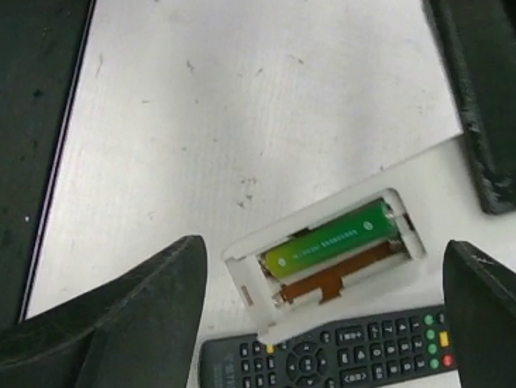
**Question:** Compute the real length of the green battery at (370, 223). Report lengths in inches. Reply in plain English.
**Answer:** Best guess, 1.7 inches.

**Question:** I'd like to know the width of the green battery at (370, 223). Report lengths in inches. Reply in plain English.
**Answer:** About 0.4 inches.

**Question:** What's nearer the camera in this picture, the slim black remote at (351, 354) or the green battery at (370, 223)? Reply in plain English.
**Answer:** The green battery, I think.

